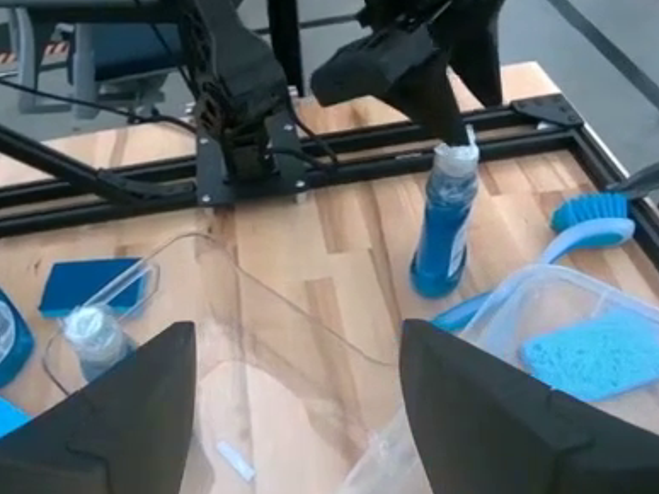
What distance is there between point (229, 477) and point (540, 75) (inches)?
Looks like 25.0 inches.

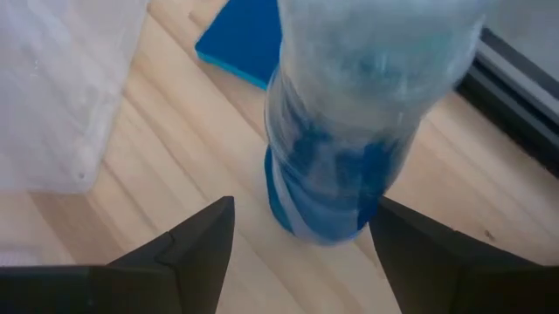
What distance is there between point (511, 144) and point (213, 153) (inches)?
Looks like 8.2 inches.

